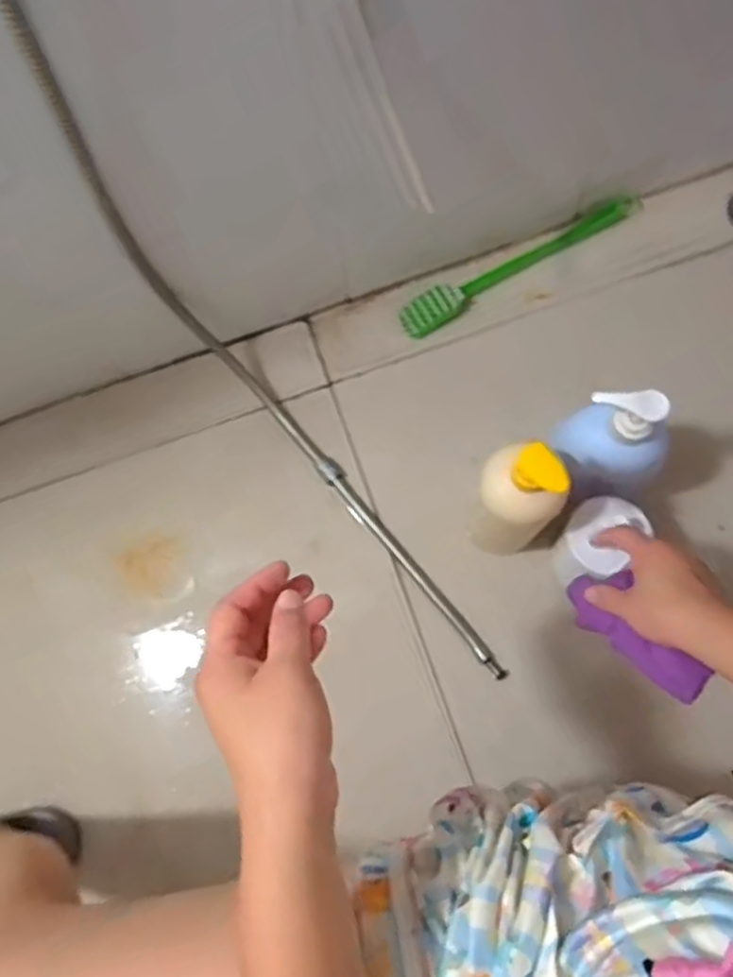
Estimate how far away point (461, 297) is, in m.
0.932
